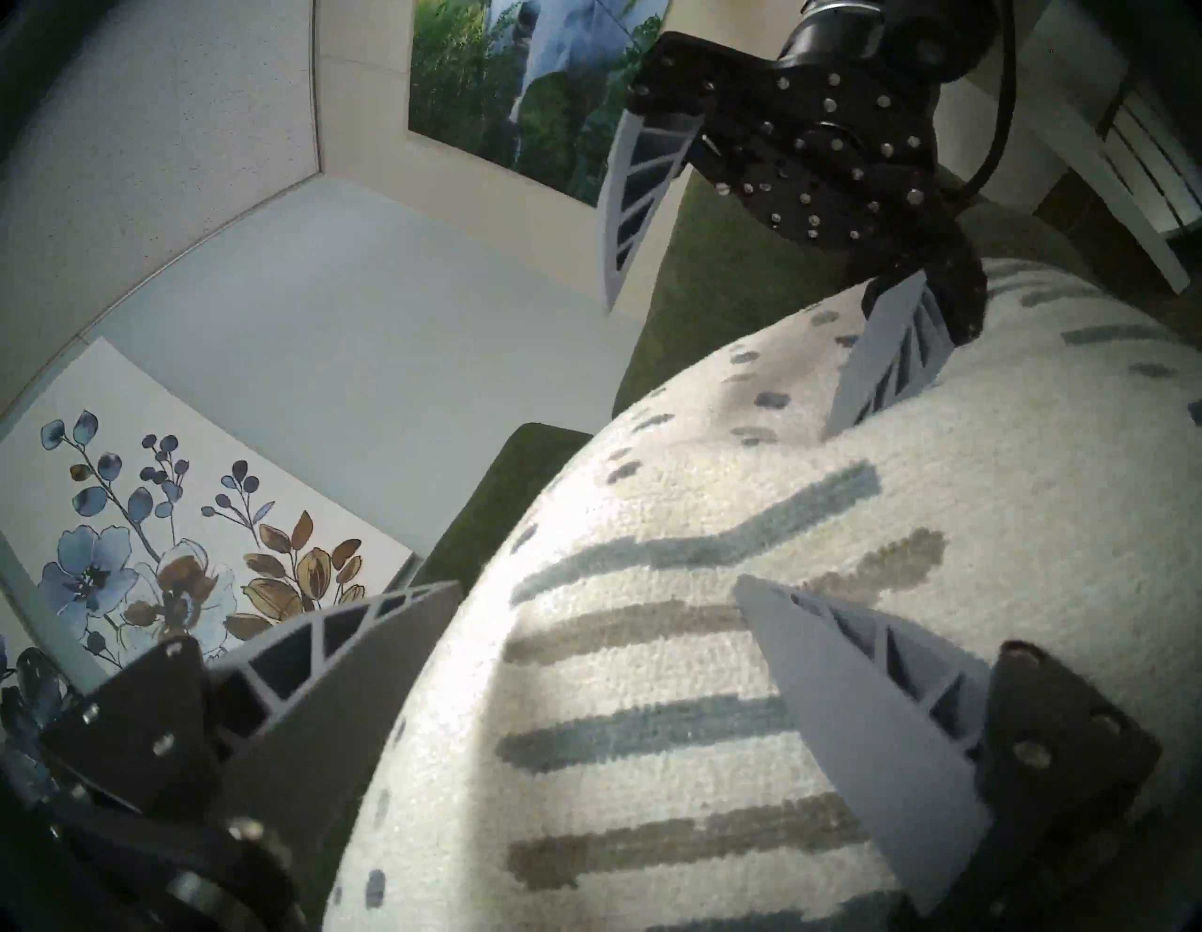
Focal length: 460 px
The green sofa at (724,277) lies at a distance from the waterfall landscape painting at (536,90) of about 50.1 in.
